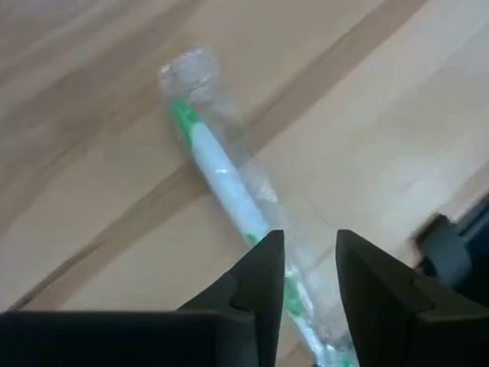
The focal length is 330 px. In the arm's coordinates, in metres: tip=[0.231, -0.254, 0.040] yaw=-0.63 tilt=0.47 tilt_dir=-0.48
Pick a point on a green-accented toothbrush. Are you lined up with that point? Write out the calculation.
Green-accented toothbrush: at (224, 178)
Going straight down, the gripper lands at: (257, 200)
Error right in the image ≈ -0.017 m
Error up in the image ≈ 0.013 m
Image right, in the arm's axes = (cos(yaw), sin(yaw)) = (cos(-0.63), sin(-0.63)) = (0.808, -0.589)
Image up, in the arm's axes = (-sin(yaw), cos(yaw)) = (0.589, 0.808)
Move = error right · image right + error up · image up = -0.017 · (0.808, -0.589) + 0.013 · (0.589, 0.808) = (-0.006, 0.021) m
Target = tip + move = (0.231, -0.254) + (-0.006, 0.021) = (0.225, -0.233) m
Length of the move = √((-0.006)² + 0.021²) = 0.022 m
Lined up (within 0.02 m)? 0.022 ≥ 0.02, so no
